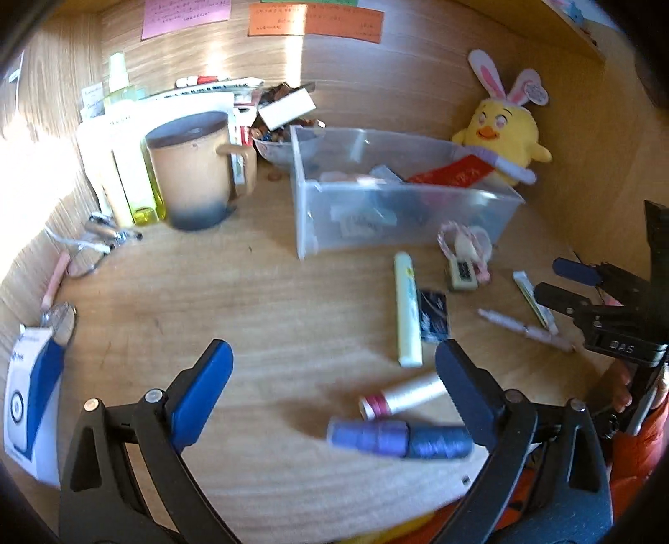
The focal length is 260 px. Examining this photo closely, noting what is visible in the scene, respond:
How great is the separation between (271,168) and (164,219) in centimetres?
17.3

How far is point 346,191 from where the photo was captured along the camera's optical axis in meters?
0.193

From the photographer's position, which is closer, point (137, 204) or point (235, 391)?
point (235, 391)

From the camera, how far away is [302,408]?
14.7 centimetres

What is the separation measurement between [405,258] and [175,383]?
20.6 cm

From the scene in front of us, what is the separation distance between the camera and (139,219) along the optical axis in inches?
9.62

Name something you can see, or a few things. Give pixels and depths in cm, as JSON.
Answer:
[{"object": "red envelope", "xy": [452, 176], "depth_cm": 29.7}, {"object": "dark blue packet", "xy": [433, 316], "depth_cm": 19.7}, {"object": "white spool", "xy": [402, 398], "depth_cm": 14.2}]

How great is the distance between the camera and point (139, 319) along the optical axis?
172mm

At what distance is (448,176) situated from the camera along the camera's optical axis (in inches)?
11.77

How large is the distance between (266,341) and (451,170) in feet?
1.004

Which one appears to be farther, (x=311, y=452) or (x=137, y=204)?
(x=137, y=204)

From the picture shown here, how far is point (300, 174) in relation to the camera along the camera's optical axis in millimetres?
191

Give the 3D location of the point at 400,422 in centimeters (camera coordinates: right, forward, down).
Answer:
(3.9, 13.1, 9.1)

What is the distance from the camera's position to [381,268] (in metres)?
0.239

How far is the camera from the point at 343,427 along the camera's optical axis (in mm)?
126

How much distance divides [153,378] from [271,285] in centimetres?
12.7

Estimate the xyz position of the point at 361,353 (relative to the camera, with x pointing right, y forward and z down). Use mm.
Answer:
(19, 179, 60)

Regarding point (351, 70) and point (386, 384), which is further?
point (351, 70)
